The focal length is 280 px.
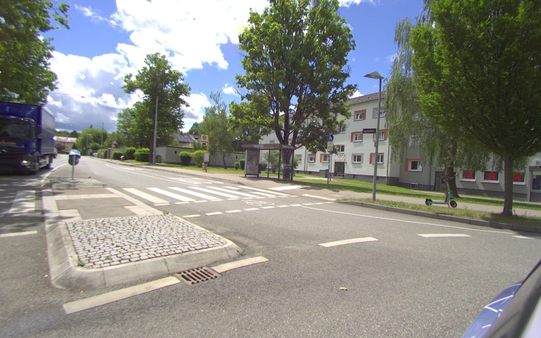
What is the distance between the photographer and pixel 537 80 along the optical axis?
843cm

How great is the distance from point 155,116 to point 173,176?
875 inches

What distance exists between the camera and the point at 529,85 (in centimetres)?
943

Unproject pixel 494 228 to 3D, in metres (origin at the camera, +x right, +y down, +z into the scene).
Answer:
(6.27, 1.59, 8.04)

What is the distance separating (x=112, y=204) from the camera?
8339 millimetres

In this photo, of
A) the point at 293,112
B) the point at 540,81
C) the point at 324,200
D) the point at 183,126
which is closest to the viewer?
the point at 540,81

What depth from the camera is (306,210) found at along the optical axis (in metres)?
8.86

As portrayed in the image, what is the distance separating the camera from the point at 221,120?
150 ft

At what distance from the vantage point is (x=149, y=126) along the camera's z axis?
3985 cm

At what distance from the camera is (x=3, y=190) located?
9921 millimetres

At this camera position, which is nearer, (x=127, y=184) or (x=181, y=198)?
(x=181, y=198)

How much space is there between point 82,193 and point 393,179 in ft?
104

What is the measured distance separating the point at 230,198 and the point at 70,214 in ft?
16.8

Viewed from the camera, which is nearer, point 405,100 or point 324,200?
point 324,200

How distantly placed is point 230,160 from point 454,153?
41.5 metres

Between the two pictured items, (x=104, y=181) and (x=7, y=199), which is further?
(x=104, y=181)

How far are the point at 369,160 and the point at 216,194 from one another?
28518 millimetres

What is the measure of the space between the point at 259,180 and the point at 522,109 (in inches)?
502

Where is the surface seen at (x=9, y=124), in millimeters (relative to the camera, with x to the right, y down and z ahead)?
(-14956, -2456, 16003)

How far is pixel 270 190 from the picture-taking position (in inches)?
559

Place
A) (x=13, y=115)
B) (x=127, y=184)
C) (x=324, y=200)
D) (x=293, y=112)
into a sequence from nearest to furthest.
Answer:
(x=324, y=200), (x=127, y=184), (x=13, y=115), (x=293, y=112)

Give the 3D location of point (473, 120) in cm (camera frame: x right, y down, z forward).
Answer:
(674, -155, 949)

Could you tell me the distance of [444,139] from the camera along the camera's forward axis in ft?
62.2
